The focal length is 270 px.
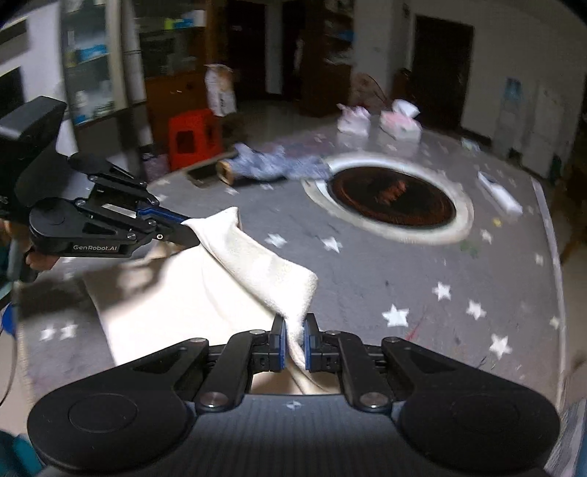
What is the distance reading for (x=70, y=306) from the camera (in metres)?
0.24

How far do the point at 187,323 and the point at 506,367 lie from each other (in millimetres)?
299

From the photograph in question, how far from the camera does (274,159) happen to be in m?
0.49

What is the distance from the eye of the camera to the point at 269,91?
13.978 ft

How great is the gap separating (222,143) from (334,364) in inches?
90.66

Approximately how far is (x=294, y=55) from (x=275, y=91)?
0.82 m

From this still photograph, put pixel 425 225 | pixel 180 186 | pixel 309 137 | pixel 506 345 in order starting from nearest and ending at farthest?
pixel 506 345 < pixel 425 225 < pixel 180 186 < pixel 309 137

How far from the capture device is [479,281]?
11.08 inches

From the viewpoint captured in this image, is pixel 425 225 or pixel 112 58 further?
pixel 112 58

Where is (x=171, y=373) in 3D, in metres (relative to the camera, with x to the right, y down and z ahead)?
(-0.032, 0.032, 0.063)

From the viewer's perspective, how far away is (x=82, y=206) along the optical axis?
161mm

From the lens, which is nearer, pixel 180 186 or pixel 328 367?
pixel 328 367

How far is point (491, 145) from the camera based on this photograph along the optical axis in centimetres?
330.5

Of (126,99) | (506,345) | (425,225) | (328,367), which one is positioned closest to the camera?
(328,367)

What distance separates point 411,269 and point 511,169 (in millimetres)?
733

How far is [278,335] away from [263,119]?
12.581 ft

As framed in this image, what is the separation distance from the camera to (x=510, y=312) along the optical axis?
24.3 cm

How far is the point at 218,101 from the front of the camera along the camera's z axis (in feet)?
6.26

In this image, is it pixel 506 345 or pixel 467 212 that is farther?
pixel 467 212

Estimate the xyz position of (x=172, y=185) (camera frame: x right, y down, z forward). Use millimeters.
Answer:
(-219, -123, 451)

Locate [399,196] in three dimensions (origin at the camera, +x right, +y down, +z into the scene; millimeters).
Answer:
(184, -100, 443)

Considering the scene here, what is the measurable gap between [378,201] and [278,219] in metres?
0.17

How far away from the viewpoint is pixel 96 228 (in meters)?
0.16
